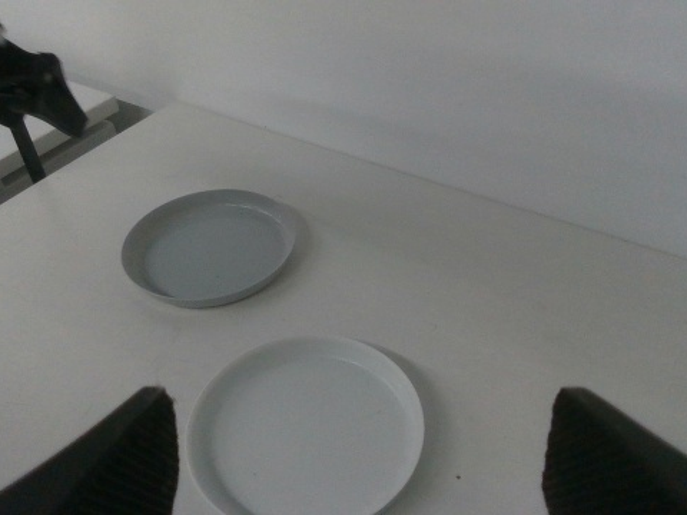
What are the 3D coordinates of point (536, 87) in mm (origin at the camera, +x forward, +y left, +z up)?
(639, -187, 165)

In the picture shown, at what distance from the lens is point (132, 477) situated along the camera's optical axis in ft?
0.308

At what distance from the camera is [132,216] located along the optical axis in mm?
755

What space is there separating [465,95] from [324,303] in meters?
0.267

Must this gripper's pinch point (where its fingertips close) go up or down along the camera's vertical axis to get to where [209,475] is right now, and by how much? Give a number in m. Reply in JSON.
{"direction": "down", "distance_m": 0.133}

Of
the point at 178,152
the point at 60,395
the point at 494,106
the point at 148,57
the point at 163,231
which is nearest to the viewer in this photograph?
the point at 60,395

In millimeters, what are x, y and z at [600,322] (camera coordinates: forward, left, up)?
(596, -232, -59)

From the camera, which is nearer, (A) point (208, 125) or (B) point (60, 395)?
(B) point (60, 395)

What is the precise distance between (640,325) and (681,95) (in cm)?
20.4

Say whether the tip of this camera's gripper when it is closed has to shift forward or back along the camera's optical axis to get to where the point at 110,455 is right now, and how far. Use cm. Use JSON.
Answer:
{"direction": "back", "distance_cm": 3.1}

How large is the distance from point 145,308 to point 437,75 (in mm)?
386

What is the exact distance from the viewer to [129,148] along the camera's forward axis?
0.877m

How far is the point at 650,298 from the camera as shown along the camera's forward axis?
616 mm

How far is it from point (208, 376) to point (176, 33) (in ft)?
1.695

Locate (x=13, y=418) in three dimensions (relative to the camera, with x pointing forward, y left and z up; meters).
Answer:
(0.541, 0.280, -0.137)

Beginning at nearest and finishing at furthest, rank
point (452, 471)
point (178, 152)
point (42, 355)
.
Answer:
point (452, 471), point (42, 355), point (178, 152)

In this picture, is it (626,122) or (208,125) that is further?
(208,125)

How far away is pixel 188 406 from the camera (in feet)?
1.780

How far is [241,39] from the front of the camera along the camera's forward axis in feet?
2.658

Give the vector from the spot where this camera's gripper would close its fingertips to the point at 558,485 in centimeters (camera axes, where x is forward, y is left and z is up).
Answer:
(-0.5, -3.4, -0.7)

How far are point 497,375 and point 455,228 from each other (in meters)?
0.200

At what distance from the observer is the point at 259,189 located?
0.782m

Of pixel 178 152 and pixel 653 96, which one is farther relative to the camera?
pixel 178 152

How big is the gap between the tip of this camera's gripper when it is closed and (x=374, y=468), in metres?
0.393

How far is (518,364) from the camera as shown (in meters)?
0.565

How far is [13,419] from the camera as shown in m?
0.540

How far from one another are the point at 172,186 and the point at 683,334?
576 millimetres
